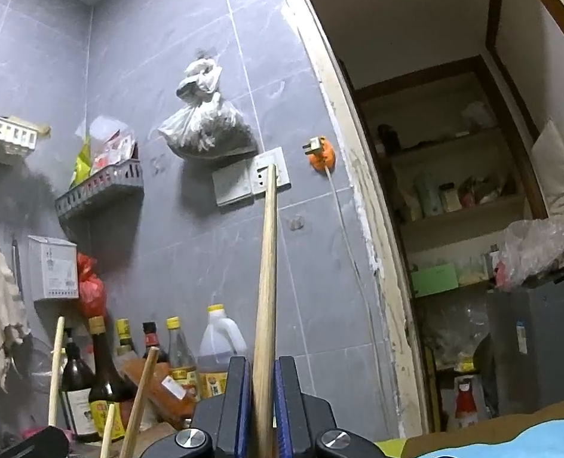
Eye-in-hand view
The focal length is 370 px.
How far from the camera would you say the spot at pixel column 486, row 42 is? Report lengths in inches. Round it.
64 inches
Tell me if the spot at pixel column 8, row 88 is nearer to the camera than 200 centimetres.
Yes
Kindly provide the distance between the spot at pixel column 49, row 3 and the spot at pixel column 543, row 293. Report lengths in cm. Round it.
189 centimetres
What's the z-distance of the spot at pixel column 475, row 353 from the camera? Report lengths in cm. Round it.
141 centimetres
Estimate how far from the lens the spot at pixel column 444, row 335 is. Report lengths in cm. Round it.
170 centimetres
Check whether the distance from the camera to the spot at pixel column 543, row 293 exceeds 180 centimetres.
No
